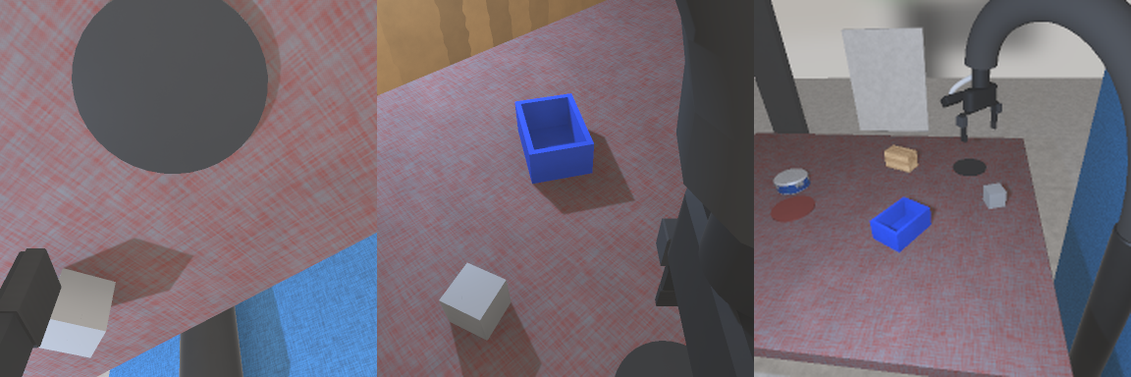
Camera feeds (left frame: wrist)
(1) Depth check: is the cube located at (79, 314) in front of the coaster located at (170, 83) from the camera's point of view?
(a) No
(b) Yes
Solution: a
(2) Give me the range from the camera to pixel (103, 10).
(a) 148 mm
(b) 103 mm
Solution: a
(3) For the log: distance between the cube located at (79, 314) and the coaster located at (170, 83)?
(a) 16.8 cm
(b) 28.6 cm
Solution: a
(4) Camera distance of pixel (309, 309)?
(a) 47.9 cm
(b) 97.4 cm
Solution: a
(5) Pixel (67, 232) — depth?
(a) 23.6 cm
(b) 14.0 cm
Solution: a
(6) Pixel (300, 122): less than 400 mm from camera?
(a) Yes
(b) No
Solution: a
